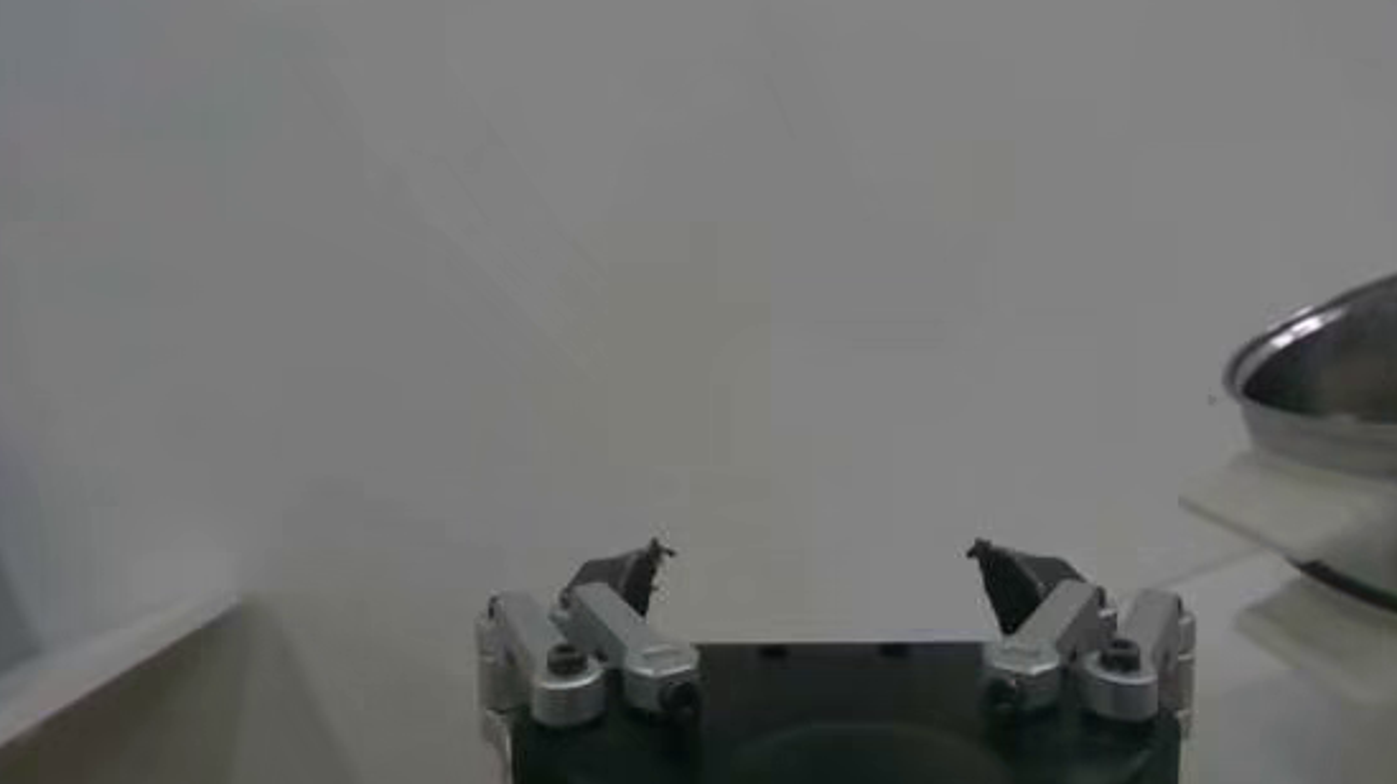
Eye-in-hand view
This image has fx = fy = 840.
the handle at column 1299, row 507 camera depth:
0.305 metres
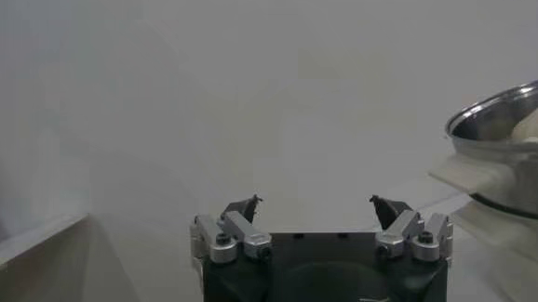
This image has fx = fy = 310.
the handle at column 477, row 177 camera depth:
0.292 metres
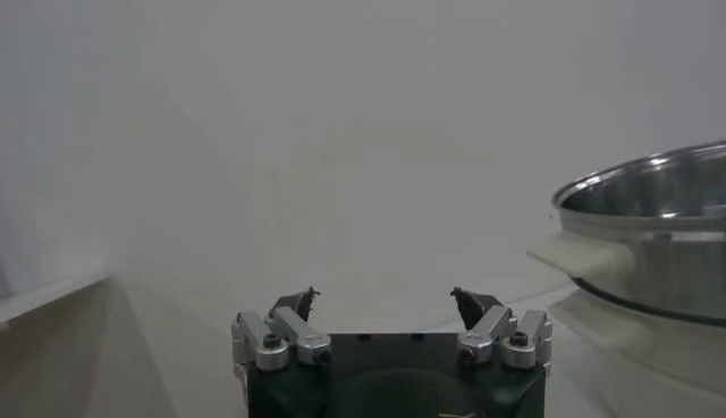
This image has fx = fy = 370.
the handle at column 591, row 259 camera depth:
0.282 metres
